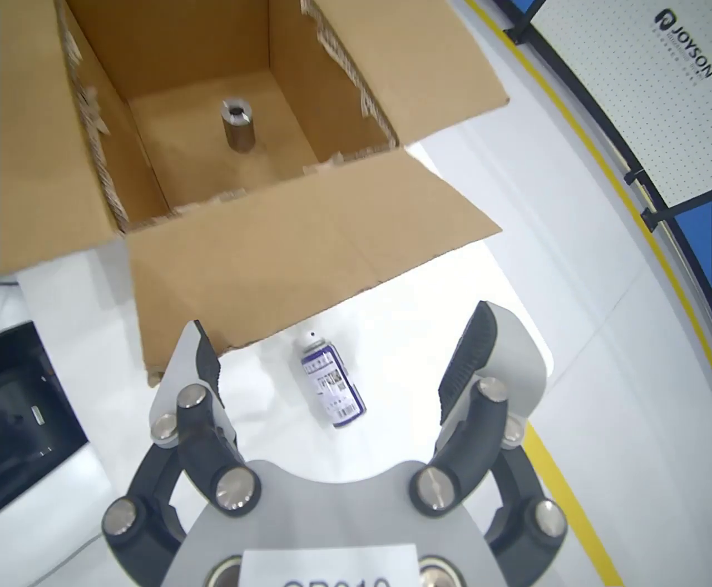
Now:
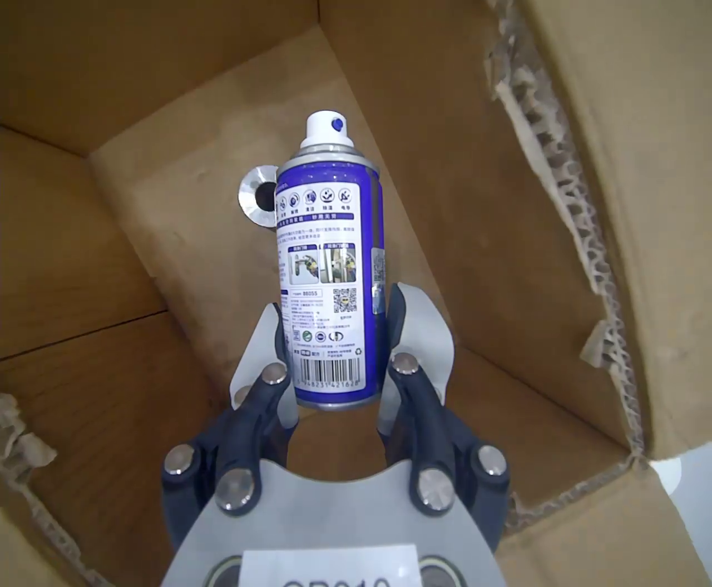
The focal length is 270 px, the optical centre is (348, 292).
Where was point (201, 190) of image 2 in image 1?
[186, 124]
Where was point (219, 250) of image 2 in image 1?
[191, 153]
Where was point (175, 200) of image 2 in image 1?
[168, 127]
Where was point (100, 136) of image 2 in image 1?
[132, 90]
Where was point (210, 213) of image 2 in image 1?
[189, 134]
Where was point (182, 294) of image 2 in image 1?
[161, 174]
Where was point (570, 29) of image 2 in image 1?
[328, 18]
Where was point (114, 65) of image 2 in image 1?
[159, 49]
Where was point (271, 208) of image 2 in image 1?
[228, 134]
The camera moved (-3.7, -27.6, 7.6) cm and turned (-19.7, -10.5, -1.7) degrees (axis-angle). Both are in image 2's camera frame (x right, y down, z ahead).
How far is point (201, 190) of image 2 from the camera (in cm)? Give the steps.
Same point in image 1: (186, 124)
Lens distortion: too large to triangulate
Depth ~ 21.6 cm
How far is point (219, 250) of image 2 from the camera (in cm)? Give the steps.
Same point in image 1: (191, 153)
Lens distortion: too large to triangulate
Depth ~ 22.3 cm
